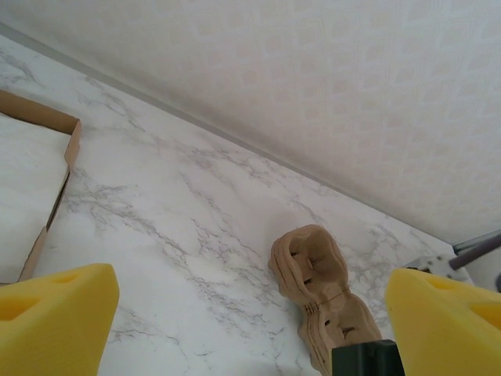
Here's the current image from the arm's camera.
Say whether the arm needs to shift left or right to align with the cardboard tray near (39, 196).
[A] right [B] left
B
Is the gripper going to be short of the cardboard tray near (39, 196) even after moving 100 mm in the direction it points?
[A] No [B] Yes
B
